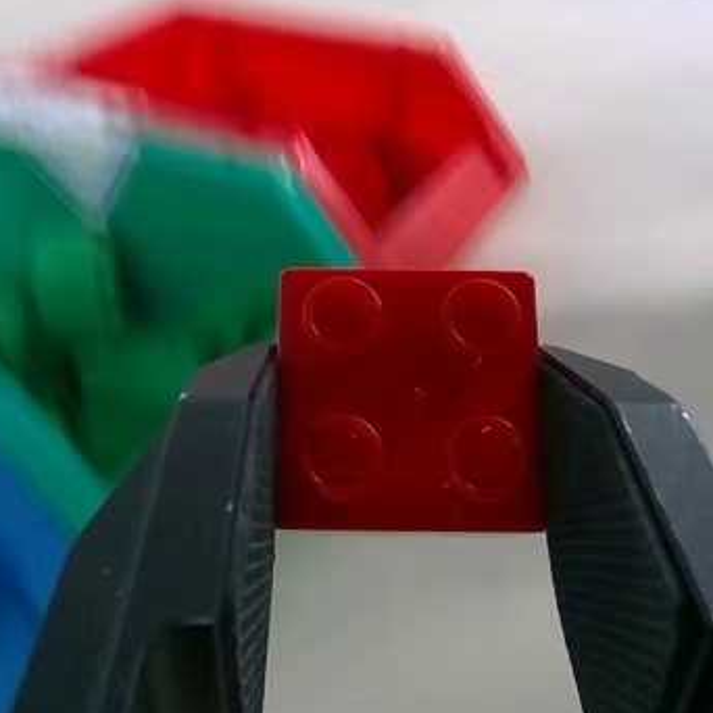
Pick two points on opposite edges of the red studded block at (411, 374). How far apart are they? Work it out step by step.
Real size ≈ 3.1 cm
Edge pixels: (411, 269), (411, 530)
Size in pixels = 530 − 269 = 261 px
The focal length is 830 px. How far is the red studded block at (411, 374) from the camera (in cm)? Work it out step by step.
Distance = focal length × real size ÷ size in pixels = 830 × 3.1 ÷ 261 = 9.9 cm
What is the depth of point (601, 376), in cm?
9.0
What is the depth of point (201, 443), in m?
0.07
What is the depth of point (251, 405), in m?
0.08
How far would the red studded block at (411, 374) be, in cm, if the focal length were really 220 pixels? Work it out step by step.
Distance = focal length × real size ÷ size in pixels = 220 × 3.1 ÷ 261 = 2.6 cm
